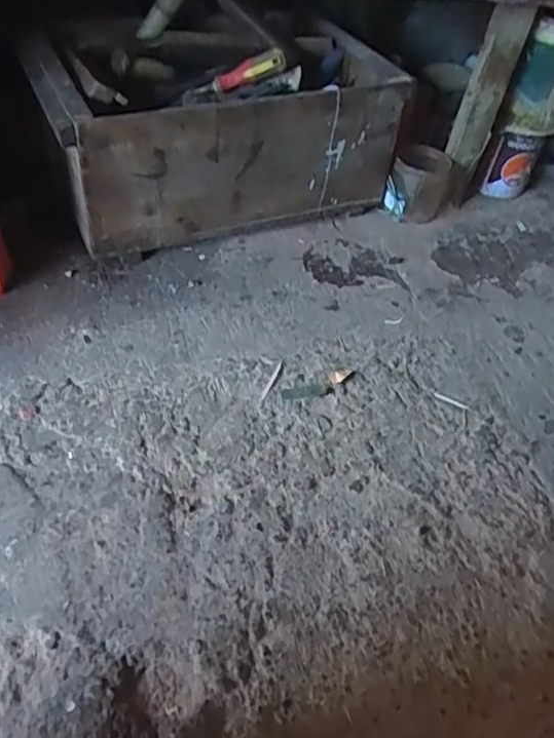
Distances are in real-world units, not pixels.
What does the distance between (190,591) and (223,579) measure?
34mm

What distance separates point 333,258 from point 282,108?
9.25 inches

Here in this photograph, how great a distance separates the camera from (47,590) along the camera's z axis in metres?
0.554

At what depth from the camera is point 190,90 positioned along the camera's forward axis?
862 millimetres

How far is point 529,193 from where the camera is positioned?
114.2 centimetres

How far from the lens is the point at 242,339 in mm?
794

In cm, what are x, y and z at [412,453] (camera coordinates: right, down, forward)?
(16.2, 10.1, 70.6)

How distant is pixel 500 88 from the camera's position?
3.055ft

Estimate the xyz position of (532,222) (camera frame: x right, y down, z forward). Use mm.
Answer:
(465, -267, 1074)

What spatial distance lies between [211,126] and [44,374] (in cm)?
38.9

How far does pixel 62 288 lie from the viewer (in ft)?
2.686

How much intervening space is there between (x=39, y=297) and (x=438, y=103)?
764 millimetres

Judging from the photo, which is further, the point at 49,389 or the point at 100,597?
the point at 49,389

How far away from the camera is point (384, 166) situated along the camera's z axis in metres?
0.983

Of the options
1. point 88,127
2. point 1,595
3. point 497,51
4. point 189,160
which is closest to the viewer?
point 1,595

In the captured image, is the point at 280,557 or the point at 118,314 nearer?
the point at 280,557

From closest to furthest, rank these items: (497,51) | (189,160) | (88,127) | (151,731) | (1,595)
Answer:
(151,731) < (1,595) < (88,127) < (189,160) < (497,51)

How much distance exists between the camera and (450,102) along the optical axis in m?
1.068

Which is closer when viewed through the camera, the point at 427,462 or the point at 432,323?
the point at 427,462

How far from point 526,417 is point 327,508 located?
294mm

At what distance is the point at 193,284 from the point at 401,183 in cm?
41.1

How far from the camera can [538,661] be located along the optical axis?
1.822 ft

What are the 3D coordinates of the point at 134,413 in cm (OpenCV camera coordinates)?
(-16.9, 5.2, 70.0)
